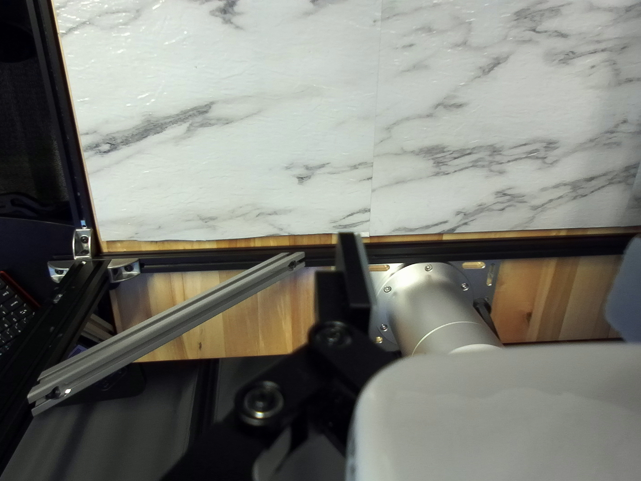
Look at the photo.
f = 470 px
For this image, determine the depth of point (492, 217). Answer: 56.4 centimeters
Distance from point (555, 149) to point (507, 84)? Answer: 9.8 centimeters
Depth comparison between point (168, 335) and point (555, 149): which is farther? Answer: Point (555, 149)
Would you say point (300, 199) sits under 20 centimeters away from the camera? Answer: No
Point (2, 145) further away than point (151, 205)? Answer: Yes
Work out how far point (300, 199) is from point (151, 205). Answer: 16.4 centimeters
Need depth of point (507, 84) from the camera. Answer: 50.1 centimeters
